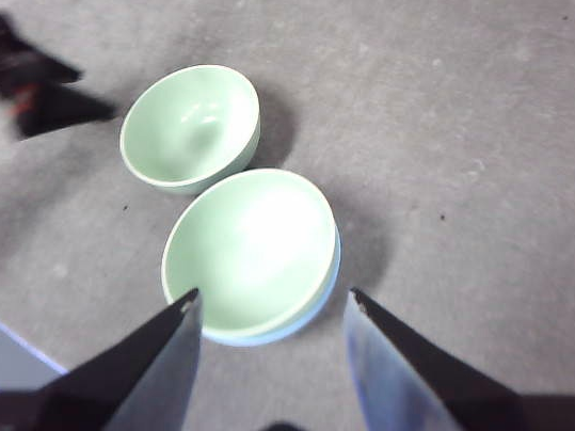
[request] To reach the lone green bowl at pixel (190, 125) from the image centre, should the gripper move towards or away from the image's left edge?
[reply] towards
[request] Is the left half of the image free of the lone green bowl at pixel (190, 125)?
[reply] no
